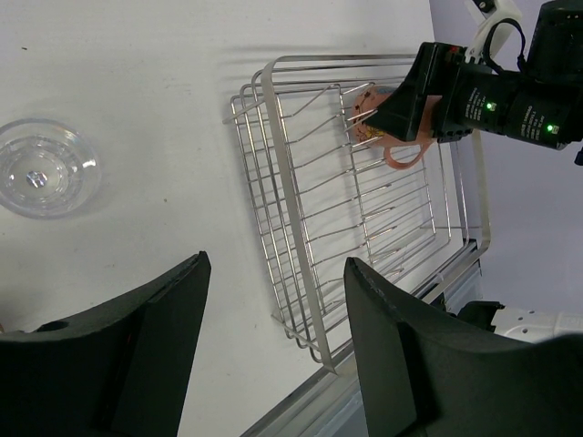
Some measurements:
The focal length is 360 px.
[request] If the frame stays fixed, which way must the picture move to put the tumbler in the centre, left or right? Return JSON.
[reply] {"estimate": "right"}
[request] Would nudging the camera rightward bring the tumbler closer to the middle of the view? Return JSON.
[reply] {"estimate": "no"}
